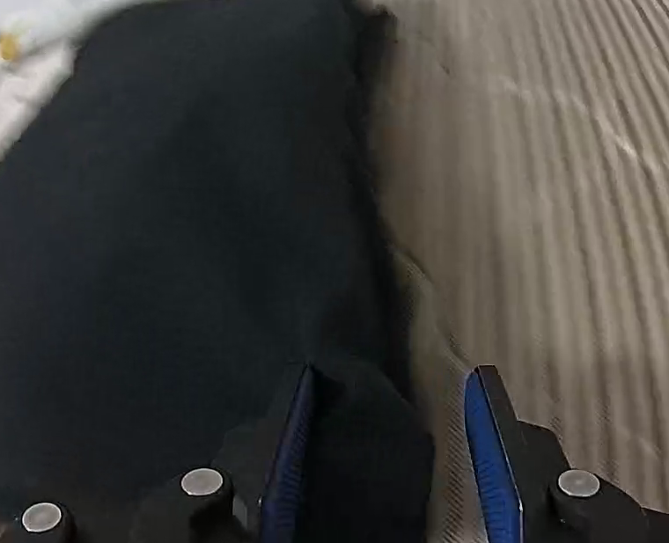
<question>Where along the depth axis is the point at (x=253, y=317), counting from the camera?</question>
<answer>That's 15.5 cm.</answer>
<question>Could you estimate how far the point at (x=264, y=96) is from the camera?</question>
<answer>Depth: 20.6 cm.</answer>
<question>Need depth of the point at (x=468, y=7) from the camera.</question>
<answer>30.3 cm, roughly.</answer>
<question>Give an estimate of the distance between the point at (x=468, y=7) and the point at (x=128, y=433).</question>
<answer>It comes to 29.6 cm.</answer>
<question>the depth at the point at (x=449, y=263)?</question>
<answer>It's roughly 20.9 cm from the lens.</answer>
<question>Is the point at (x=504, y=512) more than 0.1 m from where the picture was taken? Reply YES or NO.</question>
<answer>NO</answer>
